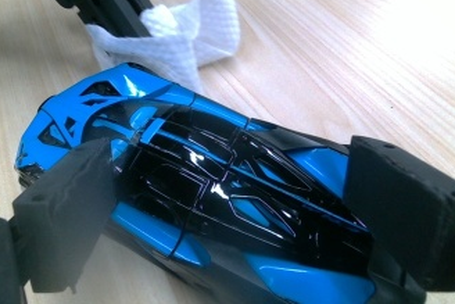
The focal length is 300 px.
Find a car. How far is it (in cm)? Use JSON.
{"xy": [232, 213], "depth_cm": 9.2}
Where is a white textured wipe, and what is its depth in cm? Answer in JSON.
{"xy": [199, 40], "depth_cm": 16.8}
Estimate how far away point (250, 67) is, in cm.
17.4
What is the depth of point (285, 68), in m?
0.174
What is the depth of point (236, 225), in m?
0.091
